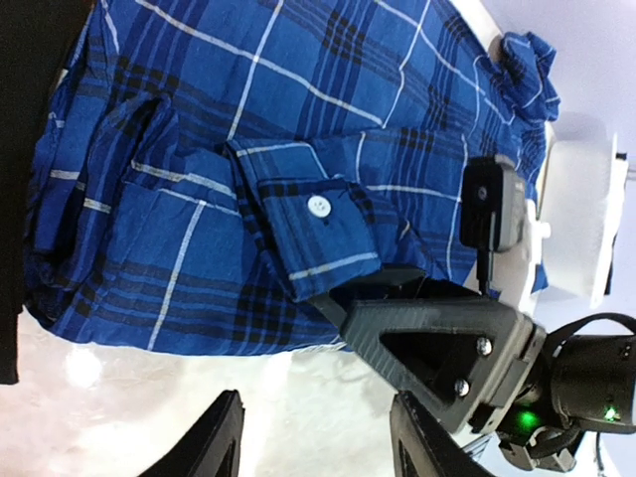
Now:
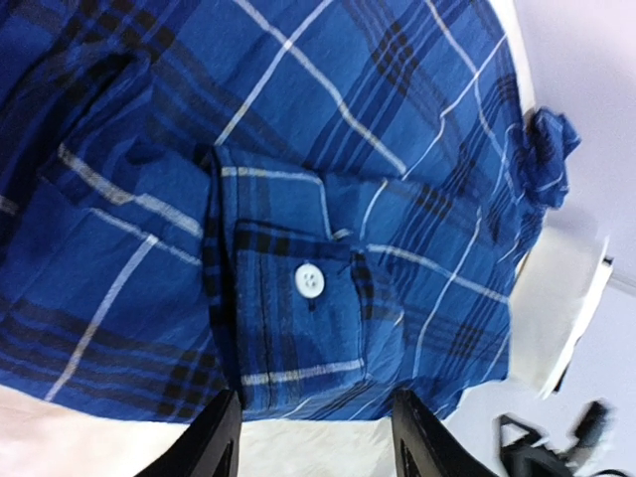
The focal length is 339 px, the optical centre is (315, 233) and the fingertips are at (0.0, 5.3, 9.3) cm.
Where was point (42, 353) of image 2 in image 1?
[143, 300]
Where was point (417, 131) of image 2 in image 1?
[380, 88]
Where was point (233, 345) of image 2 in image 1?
[278, 258]
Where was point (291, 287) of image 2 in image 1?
[307, 212]
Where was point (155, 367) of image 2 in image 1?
[224, 301]
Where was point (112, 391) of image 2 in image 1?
[196, 325]
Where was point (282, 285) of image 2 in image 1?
[300, 212]
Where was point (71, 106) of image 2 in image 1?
[128, 140]
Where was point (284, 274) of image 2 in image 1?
[300, 206]
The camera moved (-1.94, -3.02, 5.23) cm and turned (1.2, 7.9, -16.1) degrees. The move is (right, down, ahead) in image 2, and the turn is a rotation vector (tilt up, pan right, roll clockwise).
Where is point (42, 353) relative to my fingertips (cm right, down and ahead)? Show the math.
Match in image 1: (143, 300)
Lens distortion: too large to triangulate
Depth by eye ~ 8.0 cm
Right of the camera ~ -8.8 cm
Down from the camera ~ 3.9 cm
Offset = (right, down, depth) - fingertips = (-8.8, 3.9, 8.0) - (0.0, 5.3, 9.3) = (-8.8, -1.4, -1.3) cm
If I closed now, would that point be between the fingertips? no
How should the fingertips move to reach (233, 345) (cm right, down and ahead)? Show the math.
Match in image 1: (278, 258)
Lens distortion: small
With the camera's turn undone = (278, 258) rotated by (-1.2, -7.9, 16.1) degrees = (223, 248)
Disparity in y = 248 - 345 = -97 px
Pixels from centre = 248 - 233 = 15 px
Depth = (focal length * move down - pixels from centre * move ahead) / disparity = (339 * (-3.02) - 15 * 5.23) / (-97) = (-1023.78 - 78.45) / (-97) = -1102.23 / (-97) = 11.4 cm
Right of the camera ~ -2.9 cm
Down from the camera ~ 4.0 cm
Offset = (right, down, depth) - fingertips = (-2.9, 4.0, 11.4) - (0.0, 5.3, 9.3) = (-2.9, -1.3, 2.1) cm
If I closed now, would that point be between the fingertips? no
